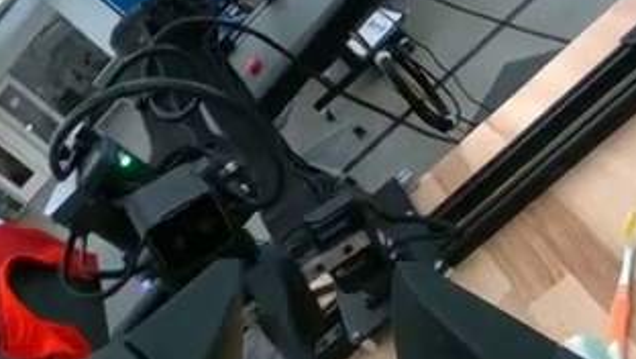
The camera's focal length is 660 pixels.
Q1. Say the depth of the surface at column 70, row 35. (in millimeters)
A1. 4809

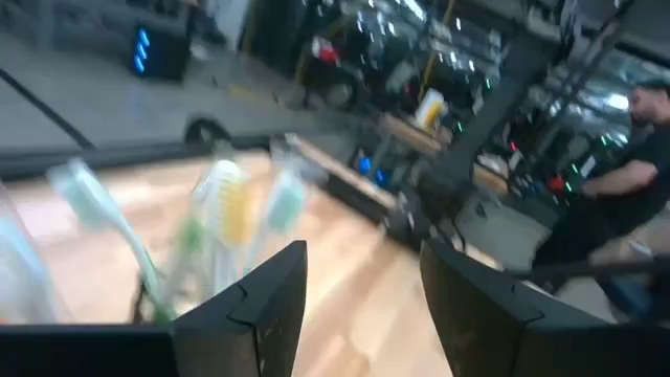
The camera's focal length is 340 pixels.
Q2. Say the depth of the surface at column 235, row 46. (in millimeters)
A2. 4760

